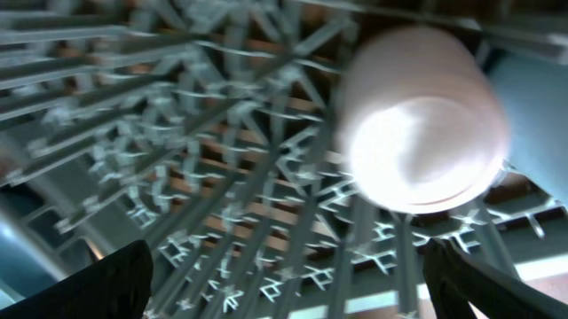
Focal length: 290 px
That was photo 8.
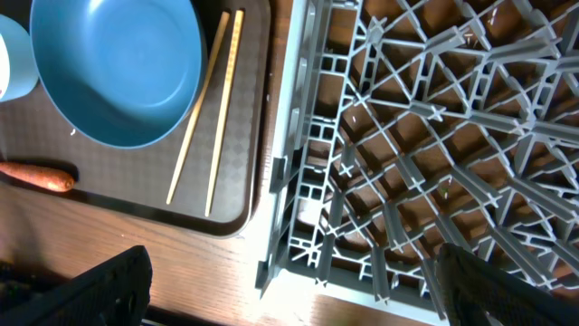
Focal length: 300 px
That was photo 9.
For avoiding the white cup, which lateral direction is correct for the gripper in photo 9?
Right.
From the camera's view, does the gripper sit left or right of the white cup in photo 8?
Left.
